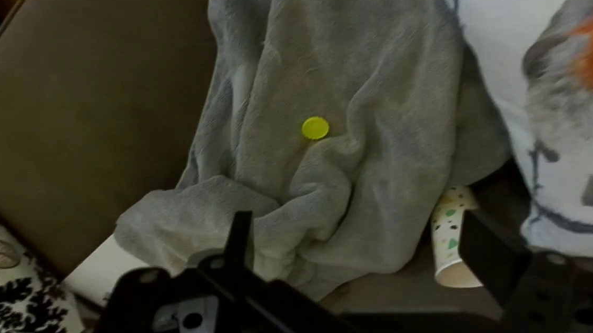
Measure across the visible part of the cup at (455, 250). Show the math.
Real size ≈ 12.3 cm
Endpoints: (452, 187), (458, 288)
Apparent size = √((458 − 452)² + (288 − 187)²) = 101 px
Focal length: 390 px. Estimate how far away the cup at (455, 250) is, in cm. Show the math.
Distance = focal length × real size / apparent size = 390 × 12.3 / 101 = 47.5 cm
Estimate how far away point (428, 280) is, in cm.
52.8
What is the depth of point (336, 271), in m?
0.591
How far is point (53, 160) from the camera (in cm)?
54.4
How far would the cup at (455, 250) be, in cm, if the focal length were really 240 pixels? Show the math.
Distance = focal length × real size / apparent size = 240 × 12.3 / 101 = 29.2 cm
